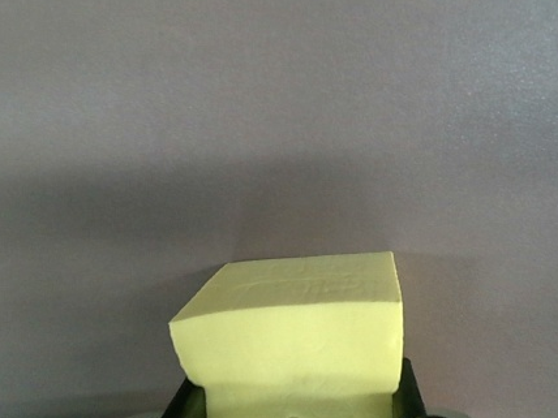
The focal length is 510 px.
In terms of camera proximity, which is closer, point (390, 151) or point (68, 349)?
point (390, 151)

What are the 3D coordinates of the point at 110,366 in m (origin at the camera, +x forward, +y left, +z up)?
(0.208, 0.066, -0.062)

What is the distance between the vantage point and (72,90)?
0.20 metres

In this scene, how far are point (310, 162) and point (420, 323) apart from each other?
0.239 feet

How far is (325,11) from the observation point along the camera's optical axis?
0.573ft

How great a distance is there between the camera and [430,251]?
180 millimetres

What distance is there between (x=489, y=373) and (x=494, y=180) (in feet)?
0.24

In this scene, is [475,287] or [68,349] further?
[68,349]

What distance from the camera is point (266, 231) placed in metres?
0.19

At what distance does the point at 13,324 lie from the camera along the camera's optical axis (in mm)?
216

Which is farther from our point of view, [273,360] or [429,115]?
[429,115]

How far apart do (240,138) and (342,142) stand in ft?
0.12

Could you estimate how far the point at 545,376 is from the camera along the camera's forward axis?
179mm

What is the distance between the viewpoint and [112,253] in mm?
202

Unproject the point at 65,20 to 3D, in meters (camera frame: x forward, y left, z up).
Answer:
(0.194, 0.079, 0.070)

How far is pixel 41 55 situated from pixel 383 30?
128 millimetres

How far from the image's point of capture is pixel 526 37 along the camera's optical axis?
0.533 feet

